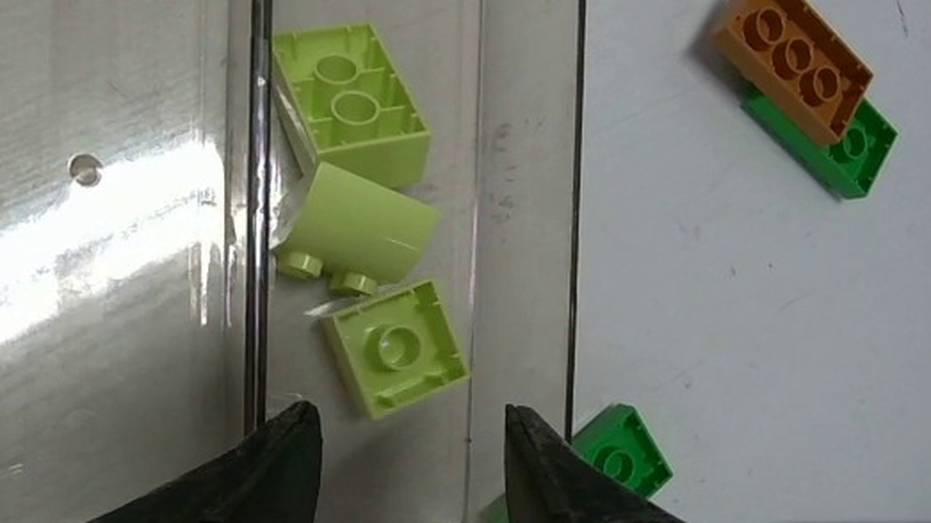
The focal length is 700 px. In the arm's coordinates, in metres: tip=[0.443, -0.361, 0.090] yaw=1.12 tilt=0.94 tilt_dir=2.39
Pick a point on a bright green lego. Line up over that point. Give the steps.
Bright green lego: pixel (348, 109)
Going straight down, the gripper lands at: (346, 400)
Gap right in the image ~ -0.003 m
Gap up in the image ~ 0.079 m
Image right, in the arm's axes = (cos(yaw), sin(yaw)) = (cos(1.12), sin(1.12)) = (0.436, 0.900)
Image up, in the arm's axes = (-sin(yaw), cos(yaw)) = (-0.900, 0.436)
Move = gap right * image right + gap up * image up = -0.003 * (0.436, 0.900) + 0.079 * (-0.900, 0.436) = (-0.072, 0.032) m
New position = tip + move = (0.443, -0.361) + (-0.072, 0.032) = (0.371, -0.329) m
Distance to move = sqrt((-0.072)**2 + 0.032**2) = 0.079 m
Lined up before the move (within 0.02 m)? 0.079 >= 0.02, so no
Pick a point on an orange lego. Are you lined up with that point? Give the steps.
Orange lego: pixel (775, 38)
Going straight down, the gripper lands at: (346, 400)
Gap right in the image ~ 0.153 m
Gap up in the image ~ 0.125 m
Image right, in the arm's axes = (cos(yaw), sin(yaw)) = (cos(1.12), sin(1.12)) = (0.436, 0.900)
Image up, in the arm's axes = (-sin(yaw), cos(yaw)) = (-0.900, 0.436)
Move = gap right * image right + gap up * image up = 0.153 * (0.436, 0.900) + 0.125 * (-0.900, 0.436) = (-0.046, 0.192) m
New position = tip + move = (0.443, -0.361) + (-0.046, 0.192) = (0.397, -0.169) m
Distance to move = sqrt((-0.046)**2 + 0.192**2) = 0.197 m
Lined up (within 0.02 m)? 0.197 >= 0.02, so no
